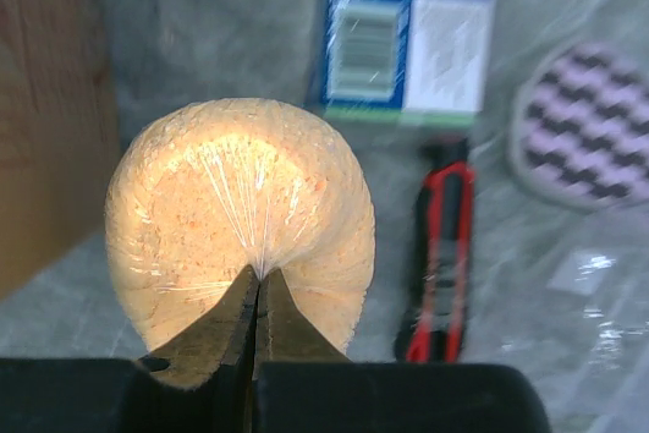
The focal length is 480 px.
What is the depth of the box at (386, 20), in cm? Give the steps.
True size ≈ 7.4 cm
Endpoints: (327, 16), (490, 28)
Size in the image = √((490 − 327)² + (28 − 16)²) = 163 px
Distance = focal length × true size / size in the image = 480 × 7.4 / 163 = 21.8 cm
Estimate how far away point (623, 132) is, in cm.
27.2
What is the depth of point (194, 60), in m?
0.268
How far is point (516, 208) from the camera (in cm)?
29.7
